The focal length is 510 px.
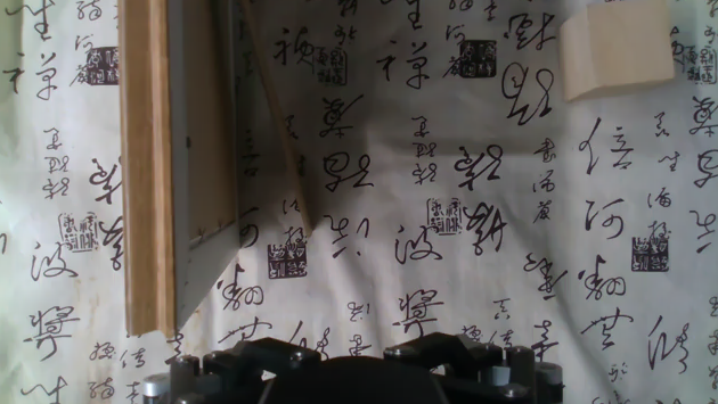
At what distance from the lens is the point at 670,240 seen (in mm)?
430

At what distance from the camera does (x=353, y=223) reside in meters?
0.424

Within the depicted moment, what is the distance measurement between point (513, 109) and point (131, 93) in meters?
0.332

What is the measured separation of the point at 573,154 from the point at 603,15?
11.0 cm

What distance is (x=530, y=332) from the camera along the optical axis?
0.427 m

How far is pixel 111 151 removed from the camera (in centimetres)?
41.1

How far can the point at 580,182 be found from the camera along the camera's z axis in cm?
42.7

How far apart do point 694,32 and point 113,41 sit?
0.475 m

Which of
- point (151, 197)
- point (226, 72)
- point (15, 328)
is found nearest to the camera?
point (151, 197)

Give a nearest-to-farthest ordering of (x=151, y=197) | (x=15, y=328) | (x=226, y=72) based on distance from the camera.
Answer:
(x=151, y=197)
(x=226, y=72)
(x=15, y=328)

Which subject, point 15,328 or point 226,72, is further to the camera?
point 15,328

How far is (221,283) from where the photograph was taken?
0.422 metres

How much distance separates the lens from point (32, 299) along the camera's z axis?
0.414 meters

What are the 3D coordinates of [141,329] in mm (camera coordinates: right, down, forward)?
(-69, 40, 165)

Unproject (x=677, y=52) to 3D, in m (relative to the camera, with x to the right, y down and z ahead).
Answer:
(0.266, -0.125, 0.429)

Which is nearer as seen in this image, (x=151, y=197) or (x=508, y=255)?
(x=151, y=197)

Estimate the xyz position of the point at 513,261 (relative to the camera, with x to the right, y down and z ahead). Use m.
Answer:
(0.127, 0.049, 0.425)

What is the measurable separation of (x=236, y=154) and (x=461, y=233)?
19.5 cm

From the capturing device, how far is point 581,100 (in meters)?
0.425

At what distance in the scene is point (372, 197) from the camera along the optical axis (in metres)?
0.424

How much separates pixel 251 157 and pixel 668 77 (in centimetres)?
31.8

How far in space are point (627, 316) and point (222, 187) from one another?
34.3cm
